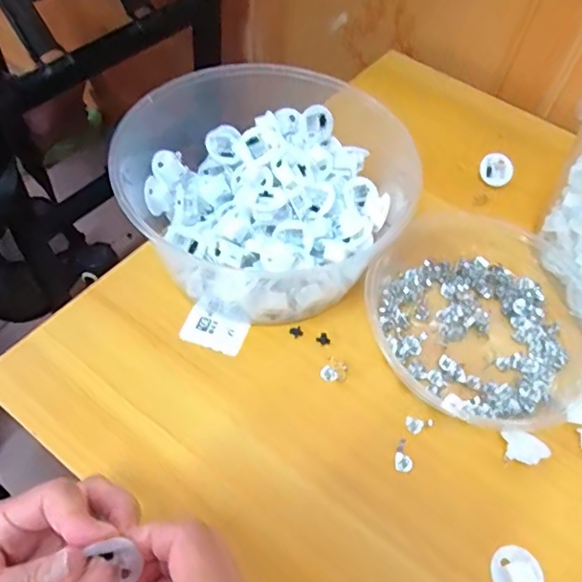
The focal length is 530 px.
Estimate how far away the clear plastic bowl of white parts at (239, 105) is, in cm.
45.1
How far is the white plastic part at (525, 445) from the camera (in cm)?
38.0
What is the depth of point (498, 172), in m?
0.542
